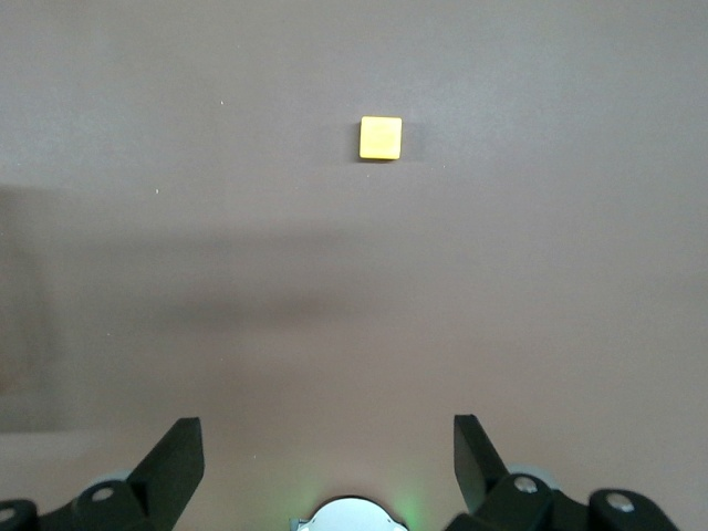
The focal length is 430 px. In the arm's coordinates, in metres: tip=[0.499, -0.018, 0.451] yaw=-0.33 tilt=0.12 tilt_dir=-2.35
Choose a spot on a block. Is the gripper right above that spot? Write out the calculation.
Block: pixel (379, 143)
Spot straight below the gripper: (362, 238)
Error right in the picture ≈ 0.024 m
Error up in the picture ≈ 0.128 m
Picture right, in the arm's axes = (cos(yaw), sin(yaw)) = (cos(-0.33), sin(-0.33)) = (0.946, -0.324)
Picture up, in the arm's axes = (-sin(yaw), cos(yaw)) = (0.324, 0.946)
Move = error right × picture right + error up × picture up = 0.024 × (0.946, -0.324) + 0.128 × (0.324, 0.946) = (0.064, 0.113) m
Goal = tip + move = (0.499, -0.018) + (0.064, 0.113) = (0.563, 0.095) m
Length of the move = √(0.064² + 0.113²) = 0.130 m
Lined up (within 0.02 m)? 0.130 ≥ 0.02, so no
